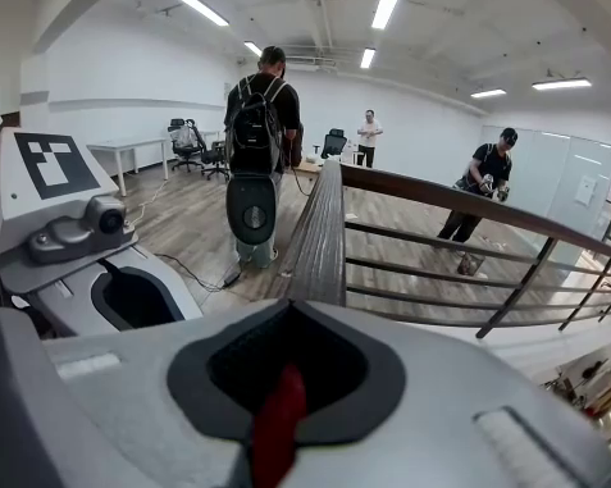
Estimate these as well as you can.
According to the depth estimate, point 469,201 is 0.61 m from the camera.
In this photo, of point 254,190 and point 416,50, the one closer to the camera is point 254,190.
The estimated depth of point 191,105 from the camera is 3.29 m.
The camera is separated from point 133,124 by 2.27 m.
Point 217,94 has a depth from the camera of 3.85 m.
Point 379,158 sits 4.97 m from the camera.
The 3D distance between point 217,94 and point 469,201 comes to 5.76 m.
